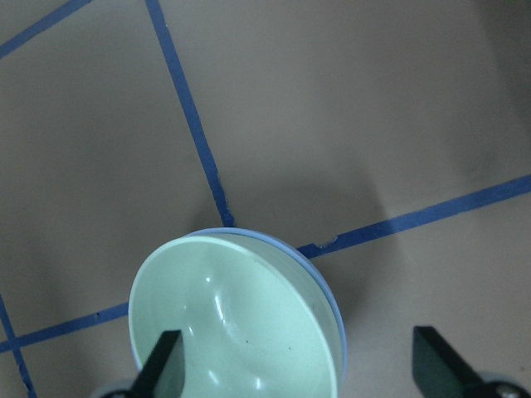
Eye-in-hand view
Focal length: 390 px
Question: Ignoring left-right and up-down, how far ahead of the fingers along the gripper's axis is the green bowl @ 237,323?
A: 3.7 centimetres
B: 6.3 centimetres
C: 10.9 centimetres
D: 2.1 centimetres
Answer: C

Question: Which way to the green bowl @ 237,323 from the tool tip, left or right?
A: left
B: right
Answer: A

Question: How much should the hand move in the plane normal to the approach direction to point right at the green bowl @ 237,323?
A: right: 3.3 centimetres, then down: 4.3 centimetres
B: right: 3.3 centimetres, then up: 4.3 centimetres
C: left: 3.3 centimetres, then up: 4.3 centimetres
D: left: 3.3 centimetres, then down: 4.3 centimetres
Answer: D

